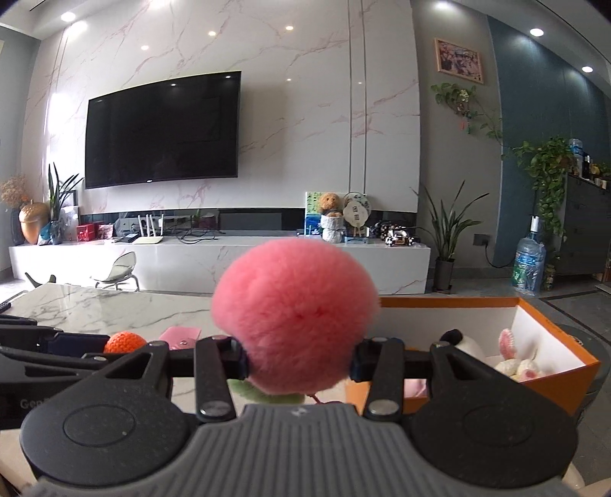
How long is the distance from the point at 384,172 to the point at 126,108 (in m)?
1.810

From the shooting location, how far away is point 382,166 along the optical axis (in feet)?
5.729

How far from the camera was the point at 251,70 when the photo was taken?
1.562m

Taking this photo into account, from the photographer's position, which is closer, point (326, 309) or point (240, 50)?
point (326, 309)

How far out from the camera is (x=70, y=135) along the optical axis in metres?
1.602

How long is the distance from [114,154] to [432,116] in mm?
2214

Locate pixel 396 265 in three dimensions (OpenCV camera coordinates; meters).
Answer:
(0.575, 0.044, 1.647)

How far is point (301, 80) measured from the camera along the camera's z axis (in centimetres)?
159.0

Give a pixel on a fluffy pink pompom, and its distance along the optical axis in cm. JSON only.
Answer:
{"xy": [296, 317], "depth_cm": 9.2}

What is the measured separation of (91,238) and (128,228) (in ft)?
1.144

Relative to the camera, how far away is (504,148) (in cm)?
169.8

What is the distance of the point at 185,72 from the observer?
1.545m

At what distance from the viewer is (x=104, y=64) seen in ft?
4.795

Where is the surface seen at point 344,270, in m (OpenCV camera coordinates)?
(0.015, 0.004, 0.095)

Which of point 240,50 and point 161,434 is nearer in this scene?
point 161,434

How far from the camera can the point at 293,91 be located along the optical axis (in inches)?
63.40

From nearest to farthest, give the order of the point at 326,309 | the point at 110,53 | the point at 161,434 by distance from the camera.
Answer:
1. the point at 161,434
2. the point at 326,309
3. the point at 110,53

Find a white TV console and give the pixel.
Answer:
(229, 260)

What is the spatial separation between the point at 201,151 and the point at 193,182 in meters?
0.247

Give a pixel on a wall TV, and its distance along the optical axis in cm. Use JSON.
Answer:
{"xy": [160, 130], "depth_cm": 153.8}
